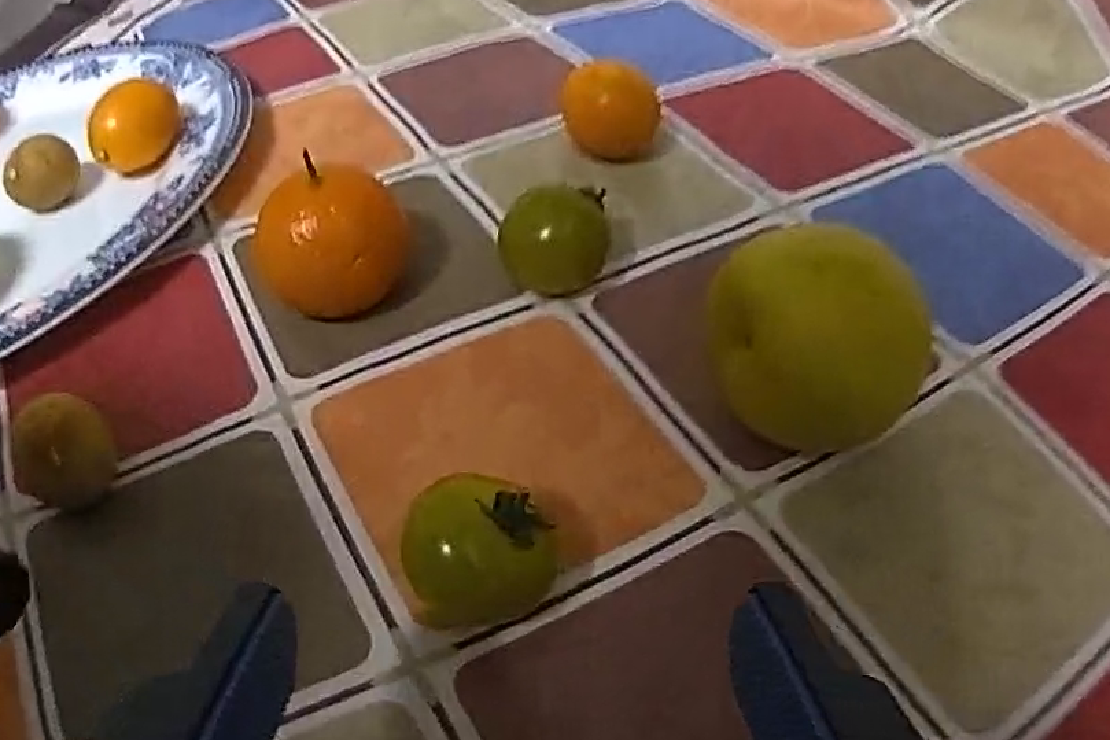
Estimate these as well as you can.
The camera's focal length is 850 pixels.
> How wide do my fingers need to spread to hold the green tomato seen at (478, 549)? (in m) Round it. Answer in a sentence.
The green tomato seen at (478, 549) measures 0.03 m across.
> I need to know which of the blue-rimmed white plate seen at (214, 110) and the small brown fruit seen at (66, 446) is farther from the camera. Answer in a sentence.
Of the two, the blue-rimmed white plate seen at (214, 110) and the small brown fruit seen at (66, 446), the farther is the blue-rimmed white plate.
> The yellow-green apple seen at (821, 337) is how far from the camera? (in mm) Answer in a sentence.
In this image, the depth of the yellow-green apple seen at (821, 337) is roughly 155 mm.
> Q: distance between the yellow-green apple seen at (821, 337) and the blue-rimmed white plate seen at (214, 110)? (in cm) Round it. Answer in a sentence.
The distance separating the yellow-green apple seen at (821, 337) and the blue-rimmed white plate seen at (214, 110) is roughly 23 cm.
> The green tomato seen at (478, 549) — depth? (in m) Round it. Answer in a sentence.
Seen from the camera, the green tomato seen at (478, 549) lies at a depth of 0.15 m.
